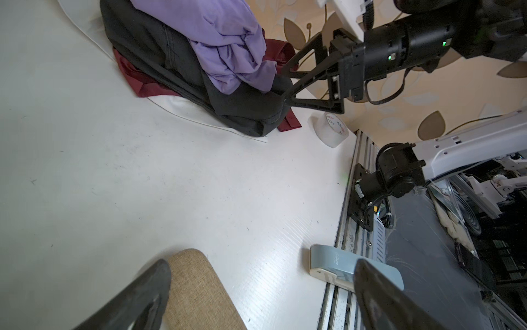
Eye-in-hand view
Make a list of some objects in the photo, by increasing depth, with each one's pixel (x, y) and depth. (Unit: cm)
- light blue stapler: [336, 266], 27.8 cm
- purple cloth: [227, 39], 32.1 cm
- dark red cloth: [143, 85], 32.3 cm
- white cloth: [86, 15], 34.1 cm
- dark red cloth: [290, 122], 49.0 cm

